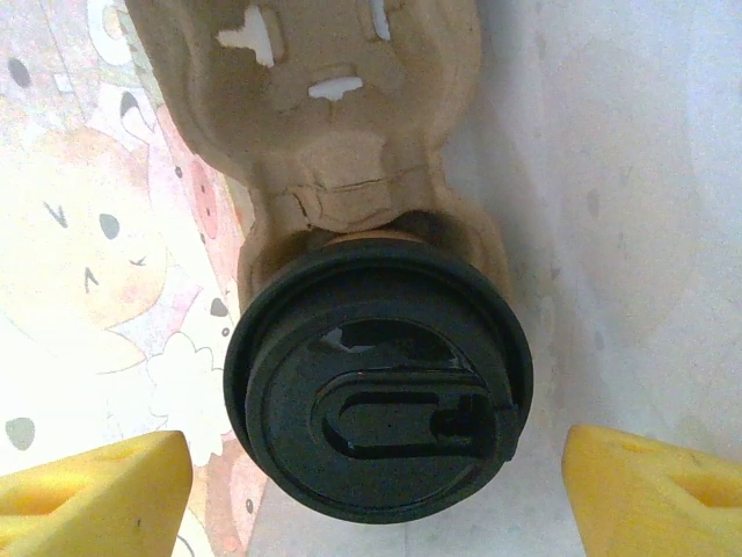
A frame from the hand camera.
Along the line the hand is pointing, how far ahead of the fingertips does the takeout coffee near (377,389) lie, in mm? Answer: 21 mm
